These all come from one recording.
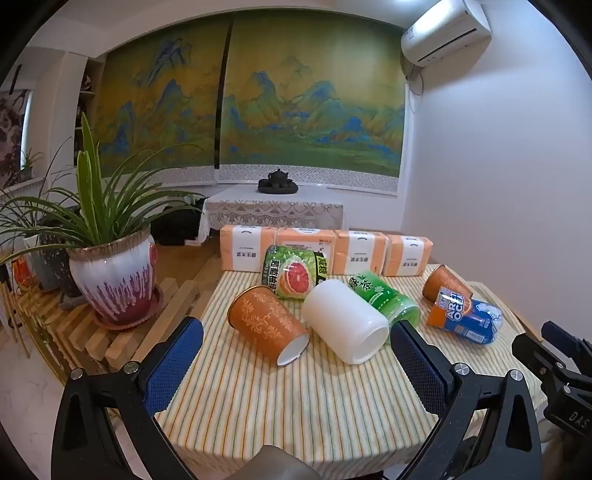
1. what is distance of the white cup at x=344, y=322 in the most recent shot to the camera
23.8 cm, roughly.
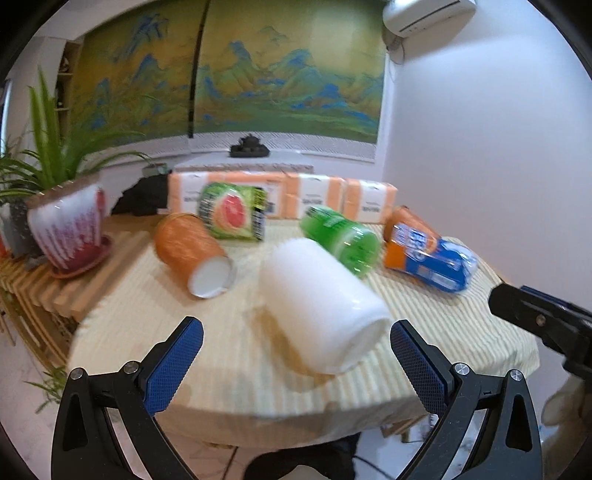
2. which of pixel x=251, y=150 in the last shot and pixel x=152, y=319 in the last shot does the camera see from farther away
Pixel x=251, y=150 in the last shot is further.
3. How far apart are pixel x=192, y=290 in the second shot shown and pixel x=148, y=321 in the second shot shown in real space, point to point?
Somewhere around 5.8 cm.
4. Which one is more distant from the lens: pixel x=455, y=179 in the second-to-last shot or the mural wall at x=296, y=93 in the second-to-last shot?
That's the mural wall at x=296, y=93 in the second-to-last shot.
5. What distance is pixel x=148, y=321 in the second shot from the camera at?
Looks like 18.0 cm.
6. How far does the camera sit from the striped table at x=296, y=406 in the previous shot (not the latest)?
Approximately 19.2 cm.
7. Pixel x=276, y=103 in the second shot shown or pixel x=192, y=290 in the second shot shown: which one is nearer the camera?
Pixel x=192, y=290 in the second shot shown is closer to the camera.
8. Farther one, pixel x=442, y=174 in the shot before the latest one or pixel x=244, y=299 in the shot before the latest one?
Pixel x=442, y=174 in the shot before the latest one is deeper.
